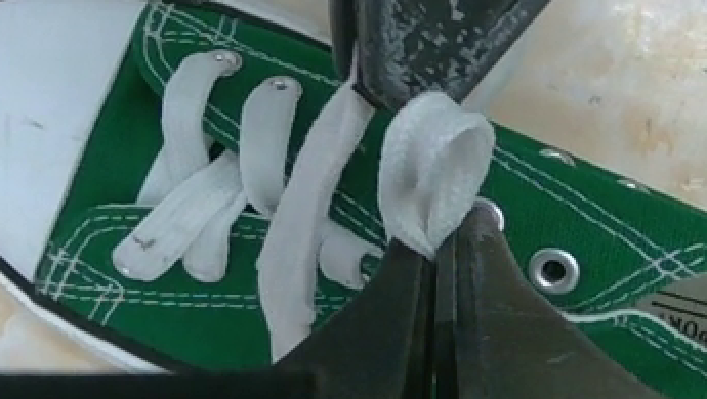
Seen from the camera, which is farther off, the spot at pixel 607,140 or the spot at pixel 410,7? The spot at pixel 607,140.
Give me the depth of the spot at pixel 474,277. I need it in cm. 11.4 cm.
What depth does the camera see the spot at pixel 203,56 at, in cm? 19.5 cm.
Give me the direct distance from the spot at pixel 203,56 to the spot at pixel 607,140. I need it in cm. 10.5 cm.
